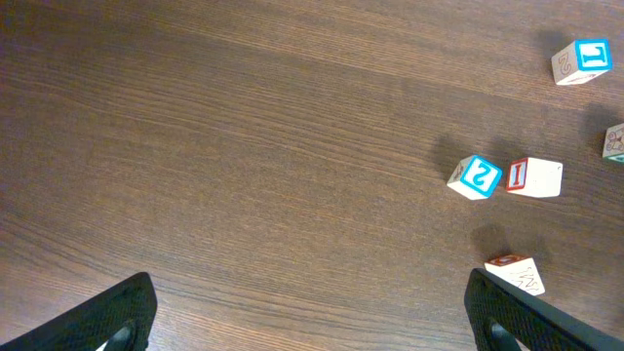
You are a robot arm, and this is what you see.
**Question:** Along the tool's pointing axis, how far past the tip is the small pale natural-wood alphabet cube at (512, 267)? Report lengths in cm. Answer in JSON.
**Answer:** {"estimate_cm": 13.9}

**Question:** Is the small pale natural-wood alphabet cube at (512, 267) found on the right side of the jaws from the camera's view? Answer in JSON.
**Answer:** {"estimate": true}

